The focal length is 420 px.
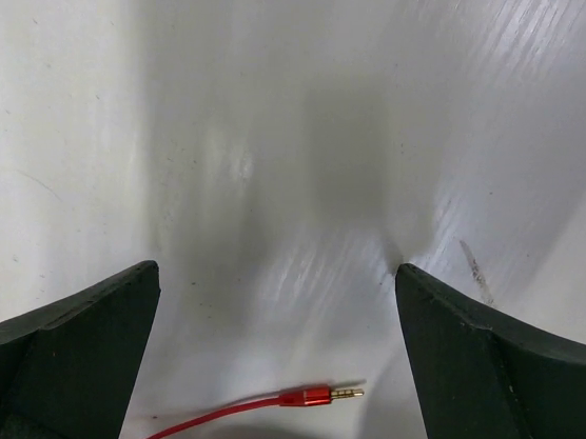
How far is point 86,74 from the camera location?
13.0 cm

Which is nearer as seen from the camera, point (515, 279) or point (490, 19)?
point (490, 19)

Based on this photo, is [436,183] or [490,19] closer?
[490,19]

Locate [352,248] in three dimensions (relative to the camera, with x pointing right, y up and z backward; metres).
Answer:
(0.022, -0.011, -0.151)

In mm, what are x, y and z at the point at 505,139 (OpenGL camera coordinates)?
(66, 25, -128)

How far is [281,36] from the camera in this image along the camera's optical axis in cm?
12.0

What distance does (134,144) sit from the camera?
139 mm

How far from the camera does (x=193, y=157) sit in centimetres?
14.0

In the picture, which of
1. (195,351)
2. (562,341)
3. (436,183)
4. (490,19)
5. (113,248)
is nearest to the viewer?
(562,341)

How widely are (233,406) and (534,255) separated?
0.483 feet

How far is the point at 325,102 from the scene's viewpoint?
127 mm

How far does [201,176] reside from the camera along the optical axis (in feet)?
0.468

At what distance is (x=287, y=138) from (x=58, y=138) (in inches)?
3.10

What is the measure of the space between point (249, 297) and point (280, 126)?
0.071 meters

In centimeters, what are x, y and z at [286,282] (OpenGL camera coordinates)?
(-0.3, -2.4, -16.0)

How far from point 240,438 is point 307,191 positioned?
0.142m

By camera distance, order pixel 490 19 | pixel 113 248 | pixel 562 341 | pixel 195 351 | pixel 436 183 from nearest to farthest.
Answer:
pixel 562 341 → pixel 490 19 → pixel 436 183 → pixel 113 248 → pixel 195 351

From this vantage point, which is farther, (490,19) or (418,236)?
(418,236)

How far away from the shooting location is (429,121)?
0.128 metres

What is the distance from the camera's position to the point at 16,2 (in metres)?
0.121

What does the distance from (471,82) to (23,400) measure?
0.134 meters

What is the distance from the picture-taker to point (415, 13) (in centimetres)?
11.4

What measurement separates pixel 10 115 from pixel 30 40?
2.7cm
